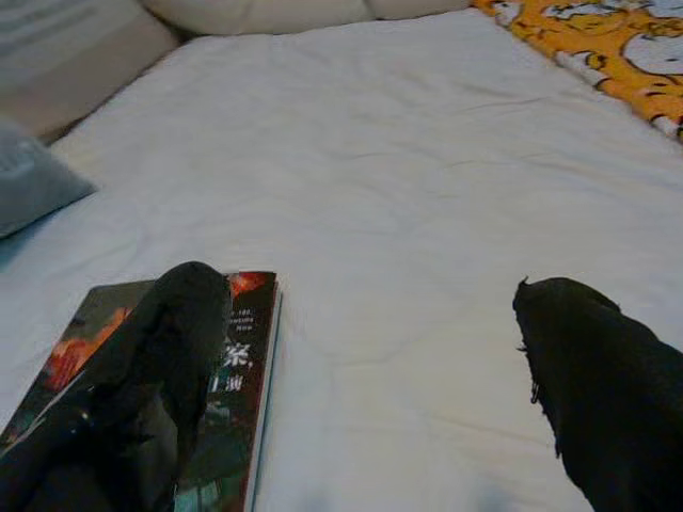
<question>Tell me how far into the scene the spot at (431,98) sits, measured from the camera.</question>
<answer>0.590 meters.</answer>
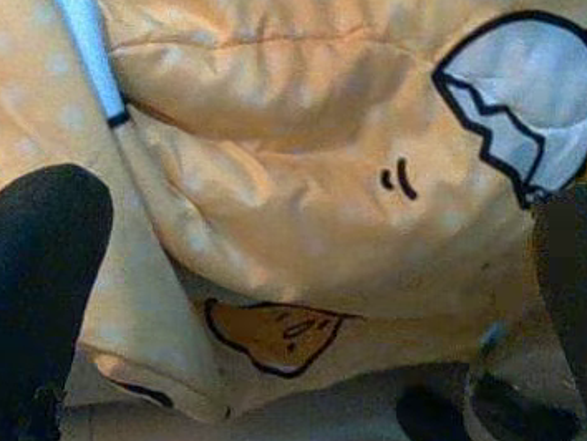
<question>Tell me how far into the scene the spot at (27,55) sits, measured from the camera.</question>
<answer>0.316 meters.</answer>
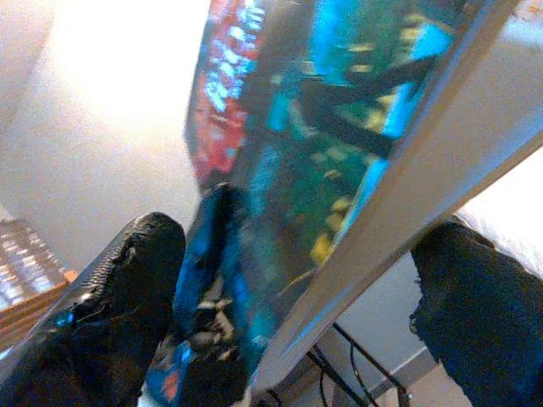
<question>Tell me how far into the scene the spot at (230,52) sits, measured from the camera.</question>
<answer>0.173 meters.</answer>
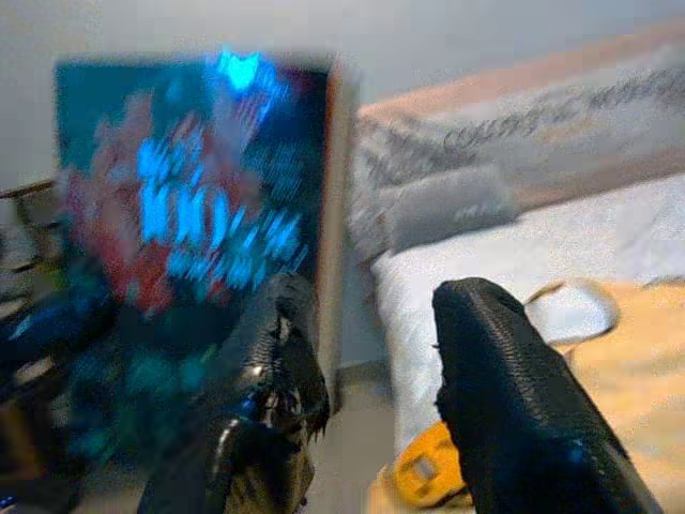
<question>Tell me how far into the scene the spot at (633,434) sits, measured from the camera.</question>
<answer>0.335 meters.</answer>
